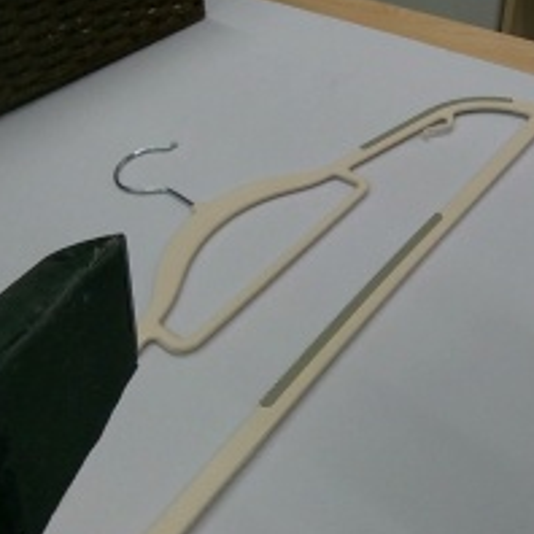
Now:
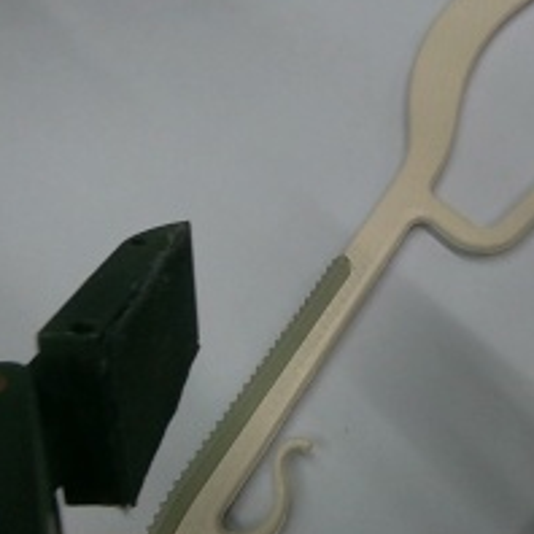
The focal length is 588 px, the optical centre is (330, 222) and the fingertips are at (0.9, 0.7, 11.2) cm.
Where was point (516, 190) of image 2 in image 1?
[209, 316]
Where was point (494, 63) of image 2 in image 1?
[209, 250]
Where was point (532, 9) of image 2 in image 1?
[234, 219]
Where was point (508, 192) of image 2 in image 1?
[204, 318]
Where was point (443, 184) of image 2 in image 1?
[169, 318]
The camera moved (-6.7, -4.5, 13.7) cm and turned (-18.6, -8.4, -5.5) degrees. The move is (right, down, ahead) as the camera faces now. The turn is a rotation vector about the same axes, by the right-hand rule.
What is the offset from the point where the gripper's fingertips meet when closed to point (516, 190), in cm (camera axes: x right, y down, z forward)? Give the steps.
In image 1: (209, 316)
Lens distortion: small
With the camera's turn undone = (209, 316) rotated by (18.6, 8.4, 5.5) degrees = (298, 116)
Parallax in x = 298 - 516 = -218 px
Pixels from centre = 298 - 330 = -32 px
Depth = (focal length * move right - pixels from centre * move ahead) / parallax = (588 * (-6.7) - (-32) * 13.7) / (-218) = (-3939.6 - (-438.4)) / (-218) = -3501.2 / (-218) = 16.1 cm
Right of the camera = (x - centre x) * depth / focal length = (516 - 330) * 16.1 / 588 = 5.1 cm
Down from the camera = (y - centre y) * depth / focal length = (190 - 222) * 16.1 / 588 = -0.9 cm
From the fingertips = (right, down, depth) - fingertips = (5.1, -0.9, 16.1) - (0.9, 0.7, 11.2) = (4.2, -1.6, 4.9) cm
Would closing now pinch that exact spot? no
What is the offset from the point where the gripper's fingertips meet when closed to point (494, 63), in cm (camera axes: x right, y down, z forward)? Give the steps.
In image 1: (209, 250)
Lens distortion: small
With the camera's turn undone = (209, 250) rotated by (18.6, 8.4, 5.5) degrees = (302, 48)
Parallax in x = 302 - 494 = -192 px
Pixels from centre = 302 - 330 = -28 px
Depth = (focal length * move right - pixels from centre * move ahead) / parallax = (588 * (-6.7) - (-28) * 13.7) / (-192) = (-3939.6 - (-383.6)) / (-192) = -3556 / (-192) = 18.5 cm
Right of the camera = (x - centre x) * depth / focal length = (494 - 330) * 18.5 / 588 = 5.2 cm
Down from the camera = (y - centre y) * depth / focal length = (63 - 222) * 18.5 / 588 = -5.0 cm
From the fingertips = (right, down, depth) - fingertips = (5.2, -5.0, 18.5) - (0.9, 0.7, 11.2) = (4.3, -5.7, 7.3) cm
Would closing now pinch that exact spot? no
